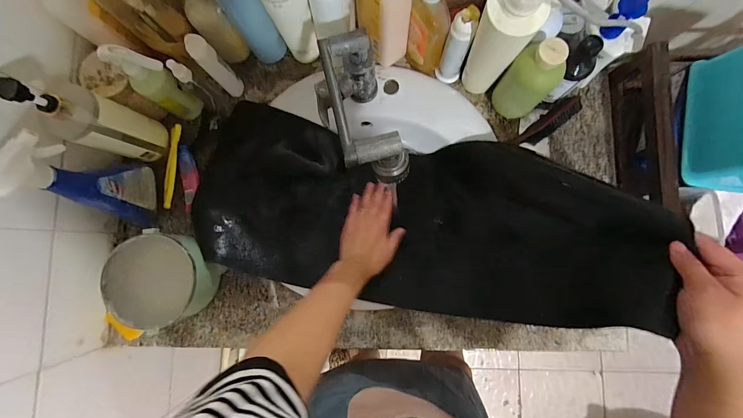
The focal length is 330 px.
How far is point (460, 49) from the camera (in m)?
0.51
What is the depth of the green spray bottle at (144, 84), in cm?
52.9
